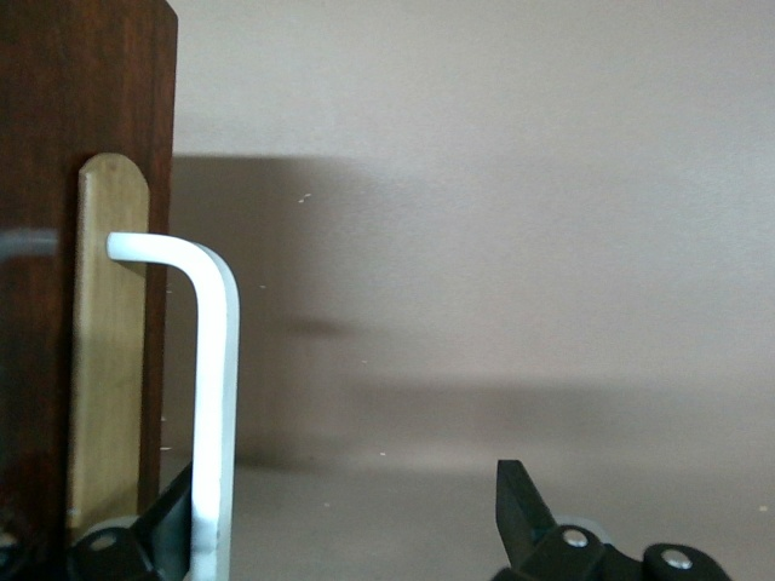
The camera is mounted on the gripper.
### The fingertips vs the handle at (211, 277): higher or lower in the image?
lower

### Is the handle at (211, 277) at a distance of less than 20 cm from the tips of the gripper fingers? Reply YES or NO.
YES

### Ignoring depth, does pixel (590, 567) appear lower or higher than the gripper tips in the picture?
lower

